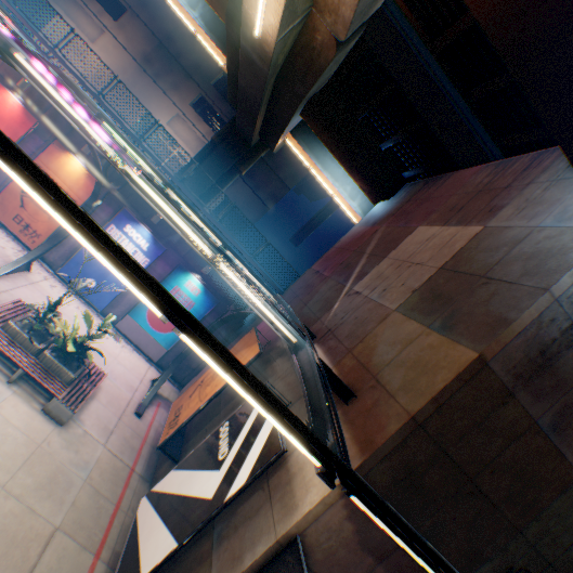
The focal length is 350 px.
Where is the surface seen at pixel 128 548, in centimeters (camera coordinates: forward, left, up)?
(715, 329, -541)

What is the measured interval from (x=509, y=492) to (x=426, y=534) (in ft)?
5.41

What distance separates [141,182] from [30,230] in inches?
503

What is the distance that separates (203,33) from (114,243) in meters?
21.5

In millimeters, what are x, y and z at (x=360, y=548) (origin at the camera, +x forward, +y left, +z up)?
(6092, -1234, -4464)

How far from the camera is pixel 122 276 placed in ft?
10.4

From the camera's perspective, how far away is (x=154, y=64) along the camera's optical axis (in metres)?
32.7

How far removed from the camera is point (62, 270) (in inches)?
607

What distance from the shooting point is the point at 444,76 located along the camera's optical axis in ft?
41.6

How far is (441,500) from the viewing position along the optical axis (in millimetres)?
6188

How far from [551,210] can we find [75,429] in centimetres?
1334

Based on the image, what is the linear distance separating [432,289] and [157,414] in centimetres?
1177

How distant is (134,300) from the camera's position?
16.3 meters

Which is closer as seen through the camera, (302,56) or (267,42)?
(267,42)

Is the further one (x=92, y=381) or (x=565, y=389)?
(x=92, y=381)

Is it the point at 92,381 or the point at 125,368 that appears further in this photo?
the point at 125,368

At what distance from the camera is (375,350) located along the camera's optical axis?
26.1 feet

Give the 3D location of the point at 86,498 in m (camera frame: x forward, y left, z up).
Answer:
(8.80, 5.17, -5.45)

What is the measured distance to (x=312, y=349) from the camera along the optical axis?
6612mm

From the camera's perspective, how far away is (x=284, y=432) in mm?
3694

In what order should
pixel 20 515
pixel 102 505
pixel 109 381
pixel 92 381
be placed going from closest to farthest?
1. pixel 20 515
2. pixel 102 505
3. pixel 92 381
4. pixel 109 381

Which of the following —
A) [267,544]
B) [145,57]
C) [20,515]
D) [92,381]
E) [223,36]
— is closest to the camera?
[267,544]

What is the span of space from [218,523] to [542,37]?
11.1m
